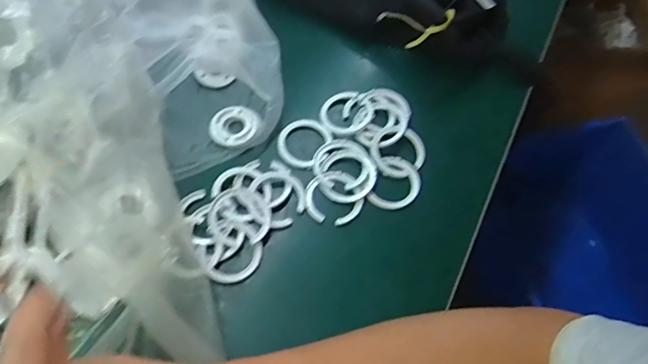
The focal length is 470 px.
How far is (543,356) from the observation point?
31.5cm

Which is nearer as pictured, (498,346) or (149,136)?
(498,346)

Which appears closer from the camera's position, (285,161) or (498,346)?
(498,346)

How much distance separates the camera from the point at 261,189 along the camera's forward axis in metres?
0.426

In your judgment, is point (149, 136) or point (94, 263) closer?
point (94, 263)

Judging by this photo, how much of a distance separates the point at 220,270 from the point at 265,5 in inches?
13.98

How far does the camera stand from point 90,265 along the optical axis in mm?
338

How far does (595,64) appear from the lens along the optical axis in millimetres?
1205

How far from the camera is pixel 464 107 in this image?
1.787 feet

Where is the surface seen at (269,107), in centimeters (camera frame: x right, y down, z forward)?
(-5.0, -6.8, 43.6)

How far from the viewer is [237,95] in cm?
47.7

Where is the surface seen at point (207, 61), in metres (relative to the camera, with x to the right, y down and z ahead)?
(-0.101, -0.104, 0.410)

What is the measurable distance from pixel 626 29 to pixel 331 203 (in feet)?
4.301

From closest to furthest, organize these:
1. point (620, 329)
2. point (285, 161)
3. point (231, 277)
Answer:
point (620, 329) < point (231, 277) < point (285, 161)

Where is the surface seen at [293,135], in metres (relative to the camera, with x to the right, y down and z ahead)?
(-0.030, -0.045, 0.458)

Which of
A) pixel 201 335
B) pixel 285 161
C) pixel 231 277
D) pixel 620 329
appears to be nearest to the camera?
pixel 620 329

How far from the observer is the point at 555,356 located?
0.305 meters

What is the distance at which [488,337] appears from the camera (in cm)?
31.9

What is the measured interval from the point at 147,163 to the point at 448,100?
33.9 cm

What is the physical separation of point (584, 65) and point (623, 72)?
90 millimetres

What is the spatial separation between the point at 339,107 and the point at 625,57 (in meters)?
0.993

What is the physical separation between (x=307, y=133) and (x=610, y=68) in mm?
1079

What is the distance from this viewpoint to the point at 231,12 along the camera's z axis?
489 mm
